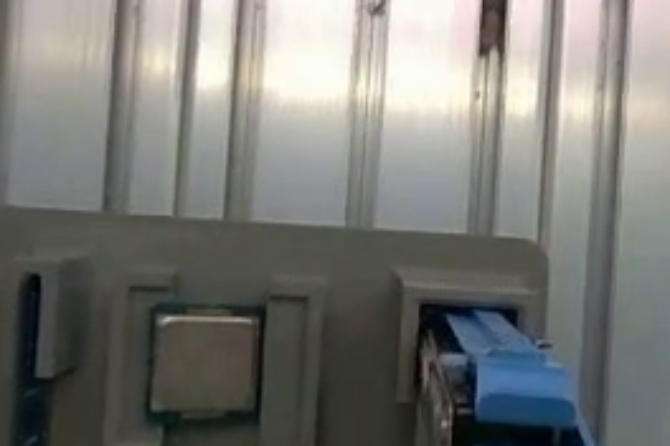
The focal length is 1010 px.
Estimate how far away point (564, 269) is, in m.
0.331
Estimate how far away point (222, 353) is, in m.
0.311
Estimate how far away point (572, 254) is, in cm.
33.1
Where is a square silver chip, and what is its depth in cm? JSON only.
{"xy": [206, 350], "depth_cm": 31.0}
